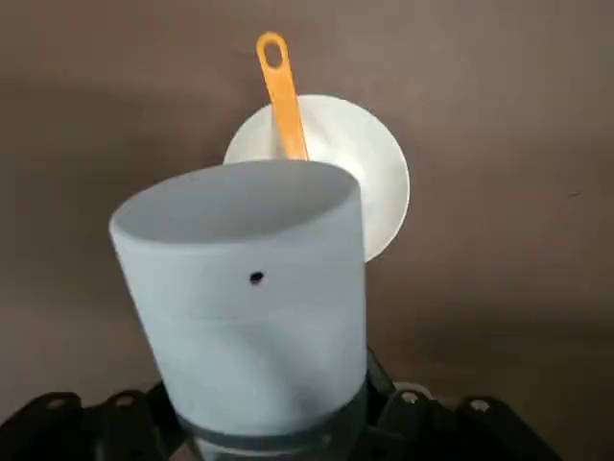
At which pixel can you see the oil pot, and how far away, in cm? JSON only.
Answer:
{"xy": [251, 306], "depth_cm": 6.9}

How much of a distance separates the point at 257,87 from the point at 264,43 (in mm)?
63

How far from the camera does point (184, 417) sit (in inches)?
3.66

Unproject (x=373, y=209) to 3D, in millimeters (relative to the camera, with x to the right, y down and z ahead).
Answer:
(41, -17, 237)

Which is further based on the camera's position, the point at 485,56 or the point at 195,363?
the point at 485,56

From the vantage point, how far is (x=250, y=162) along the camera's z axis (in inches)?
4.26

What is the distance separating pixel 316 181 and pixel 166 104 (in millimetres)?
235

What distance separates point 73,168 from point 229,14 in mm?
172

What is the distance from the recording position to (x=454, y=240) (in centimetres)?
28.0

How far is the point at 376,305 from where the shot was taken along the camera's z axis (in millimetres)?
264

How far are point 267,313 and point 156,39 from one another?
0.30 metres

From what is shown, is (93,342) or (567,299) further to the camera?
(567,299)

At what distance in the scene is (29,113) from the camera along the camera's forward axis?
26.7 centimetres

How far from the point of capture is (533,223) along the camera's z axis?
0.29 m

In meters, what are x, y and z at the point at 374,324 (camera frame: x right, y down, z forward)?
(0.046, 0.062, 0.261)

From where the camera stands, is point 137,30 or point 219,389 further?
point 137,30

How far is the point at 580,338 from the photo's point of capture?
275 millimetres

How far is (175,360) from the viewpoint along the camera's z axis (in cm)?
8.0
